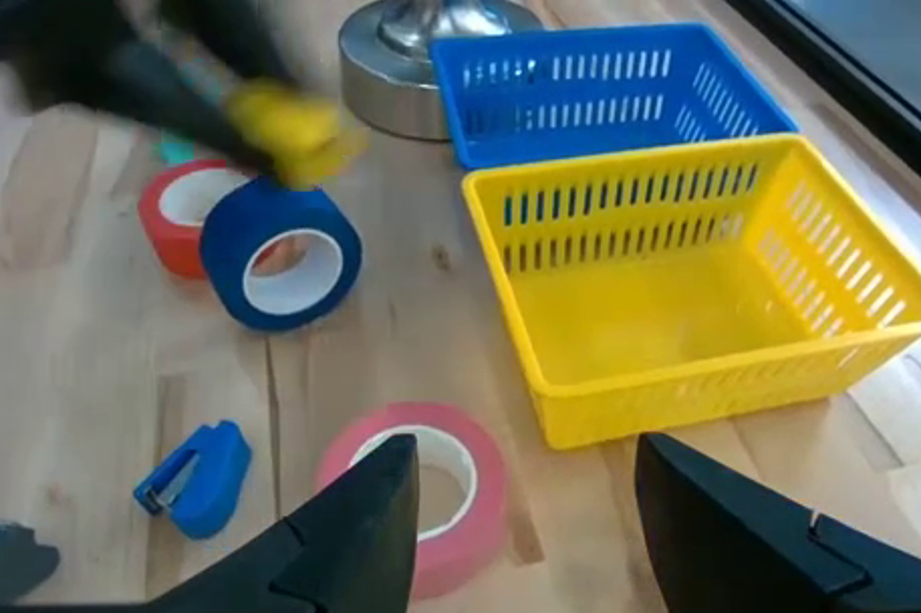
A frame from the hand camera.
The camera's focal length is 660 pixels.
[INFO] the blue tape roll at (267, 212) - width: 6 centimetres
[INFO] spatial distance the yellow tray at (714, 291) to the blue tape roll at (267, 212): 20 centimetres
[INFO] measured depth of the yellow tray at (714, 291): 30 centimetres
